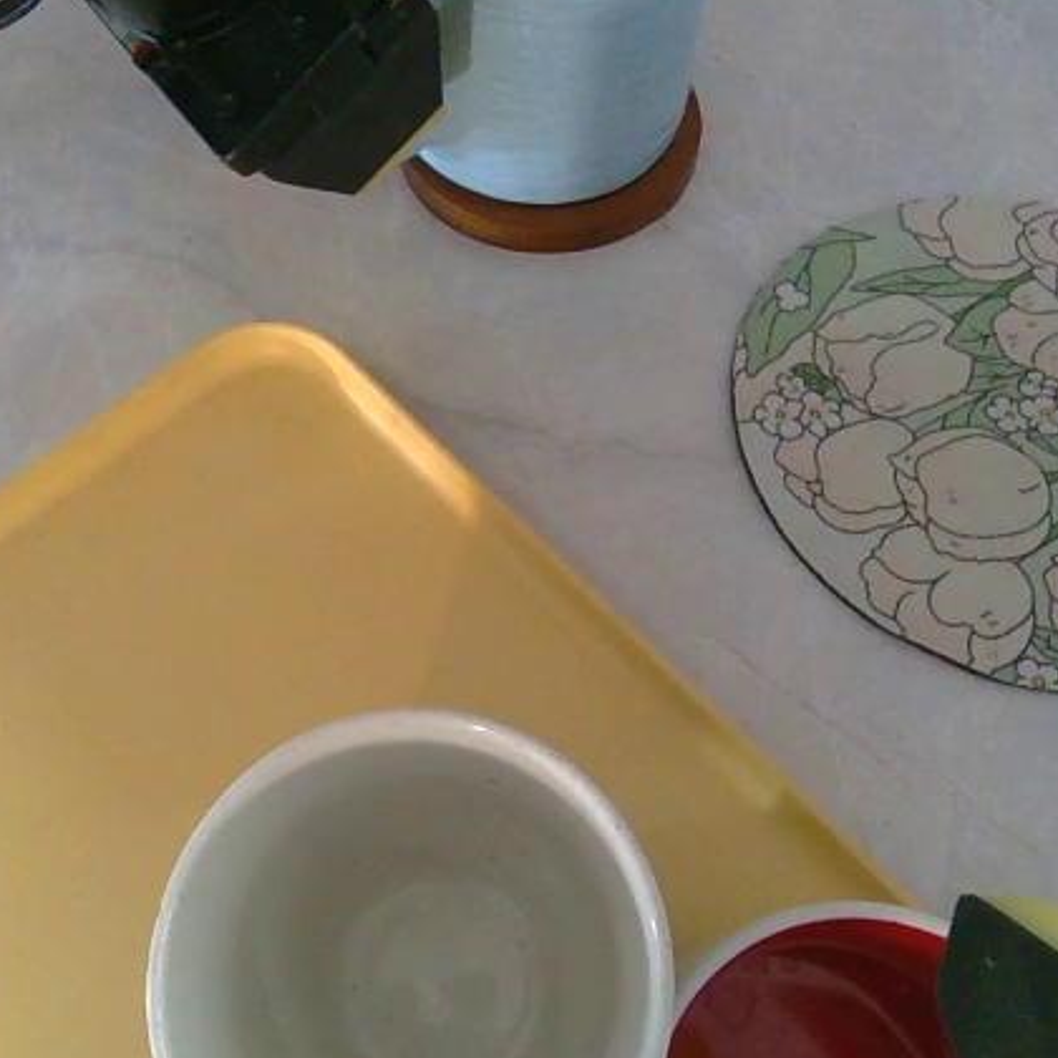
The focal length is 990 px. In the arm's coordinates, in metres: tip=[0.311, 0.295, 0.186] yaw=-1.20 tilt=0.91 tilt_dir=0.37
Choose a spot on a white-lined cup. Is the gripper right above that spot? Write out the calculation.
White-lined cup: at (411, 955)
Spot straight below the gripper: (460, 1017)
Gap right in the image ≈ -0.012 m
Gap up in the image ≈ 0.014 m
Image right, in the arm's axes = (cos(yaw), sin(yaw)) = (cos(-1.20), sin(-1.20)) = (0.362, -0.932)
Image up, in the arm's axes = (-sin(yaw), cos(yaw)) = (0.932, 0.362)
Move = gap right × image right + gap up × image up = -0.012 × (0.362, -0.932) + 0.014 × (0.932, 0.362) = (0.009, 0.016) m
New position = tip + move = (0.311, 0.295) + (0.009, 0.016) = (0.320, 0.311) m
Length of the move = √(0.009² + 0.016²) = 0.018 m
Lined up (within 0.02 m)? 0.018 < 0.02, so yes
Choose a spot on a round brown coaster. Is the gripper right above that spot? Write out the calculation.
Round brown coaster: at (560, 217)
Spot straight below the gripper: (460, 1017)
Gap right in the image ≈ 0.038 m
Gap up in the image ≈ 0.250 m
Image right, in the arm's axes = (cos(yaw), sin(yaw)) = (cos(-1.20), sin(-1.20)) = (0.362, -0.932)
Image up, in the arm's axes = (-sin(yaw), cos(yaw)) = (0.932, 0.362)
Move = gap right × image right + gap up × image up = 0.038 × (0.362, -0.932) + 0.250 × (0.932, 0.362) = (0.247, 0.055) m
New position = tip + move = (0.311, 0.295) + (0.247, 0.055) = (0.558, 0.350) m
Length of the move = √(0.247² + 0.055²) = 0.253 m
Lined up (within 0.02 m)? 0.253 ≥ 0.02, so no
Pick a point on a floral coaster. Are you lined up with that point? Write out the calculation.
Floral coaster: at (1008, 449)
Spot straight below the gripper: (460, 1017)
Gap right in the image ≈ 0.172 m
Gap up in the image ≈ 0.159 m
Image right, in the arm's axes = (cos(yaw), sin(yaw)) = (cos(-1.20), sin(-1.20)) = (0.362, -0.932)
Image up, in the arm's axes = (-sin(yaw), cos(yaw)) = (0.932, 0.362)
Move = gap right × image right + gap up × image up = 0.172 × (0.362, -0.932) + 0.159 × (0.932, 0.362) = (0.210, -0.103) m
New position = tip + move = (0.311, 0.295) + (0.210, -0.103) = (0.521, 0.192) m
Length of the move = √(0.210² + (-0.103)²) = 0.234 m
Lined up (within 0.02 m)? 0.234 ≥ 0.02, so no
